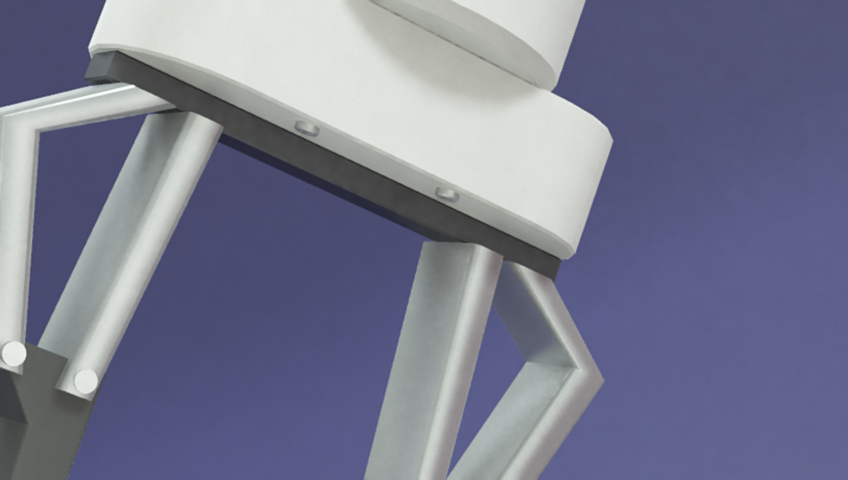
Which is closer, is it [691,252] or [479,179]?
[479,179]

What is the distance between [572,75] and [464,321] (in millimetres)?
1290

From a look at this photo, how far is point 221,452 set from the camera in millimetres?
1576

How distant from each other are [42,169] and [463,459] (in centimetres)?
125.7

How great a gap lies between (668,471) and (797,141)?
297 mm

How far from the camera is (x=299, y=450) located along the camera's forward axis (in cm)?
157.6

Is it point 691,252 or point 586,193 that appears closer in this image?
point 586,193

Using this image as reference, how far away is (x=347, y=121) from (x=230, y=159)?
1.277m

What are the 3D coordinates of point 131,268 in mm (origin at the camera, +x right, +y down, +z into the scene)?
(-55, 5, 411)

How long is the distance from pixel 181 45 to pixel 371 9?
39mm

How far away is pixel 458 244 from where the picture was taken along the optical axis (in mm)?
455

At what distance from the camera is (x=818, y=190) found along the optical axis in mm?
1675

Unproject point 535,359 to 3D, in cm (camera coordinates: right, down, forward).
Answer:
(2.4, 2.6, 47.5)

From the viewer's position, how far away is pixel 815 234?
1.657m

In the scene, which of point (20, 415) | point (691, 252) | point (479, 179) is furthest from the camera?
point (691, 252)

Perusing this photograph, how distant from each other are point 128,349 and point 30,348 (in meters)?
1.220

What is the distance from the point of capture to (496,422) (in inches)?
18.55

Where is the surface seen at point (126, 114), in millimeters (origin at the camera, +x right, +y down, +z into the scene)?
(-56, -24, 411)

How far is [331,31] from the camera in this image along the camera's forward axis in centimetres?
41.8

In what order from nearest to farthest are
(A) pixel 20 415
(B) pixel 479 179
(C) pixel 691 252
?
(A) pixel 20 415 < (B) pixel 479 179 < (C) pixel 691 252

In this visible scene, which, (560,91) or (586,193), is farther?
(560,91)

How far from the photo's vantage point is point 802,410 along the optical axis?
1.590 metres

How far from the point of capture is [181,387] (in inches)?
62.98
